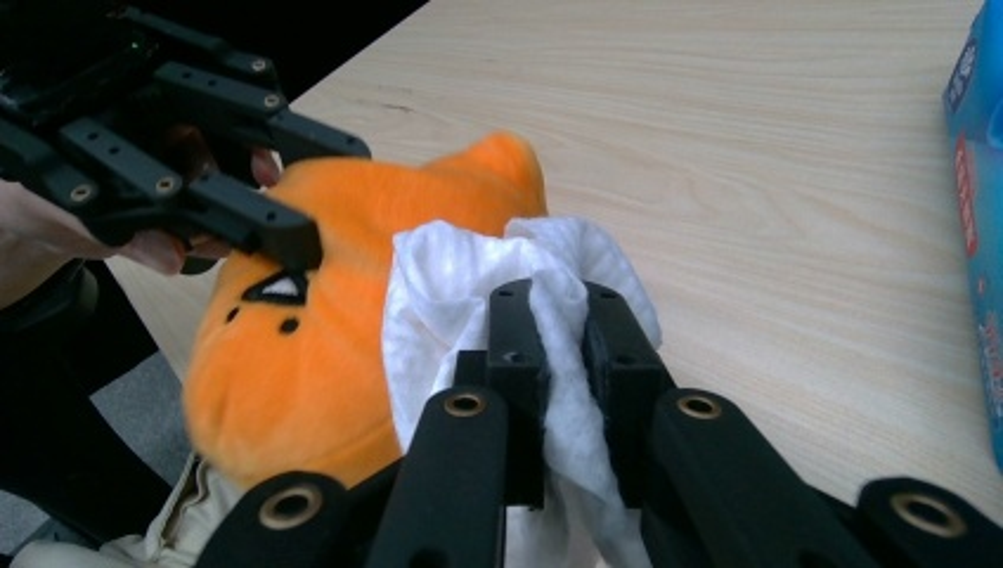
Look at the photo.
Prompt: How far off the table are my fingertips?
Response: The drop is 0.097 m.

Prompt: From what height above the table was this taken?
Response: The camera is at 0.183 m.

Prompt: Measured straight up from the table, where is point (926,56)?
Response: It's 0.000 m up.

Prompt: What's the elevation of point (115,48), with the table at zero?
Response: Its height is 0.158 m.

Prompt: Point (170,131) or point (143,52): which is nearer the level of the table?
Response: Point (170,131) is lower.

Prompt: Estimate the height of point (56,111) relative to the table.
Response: It's 0.154 m up.

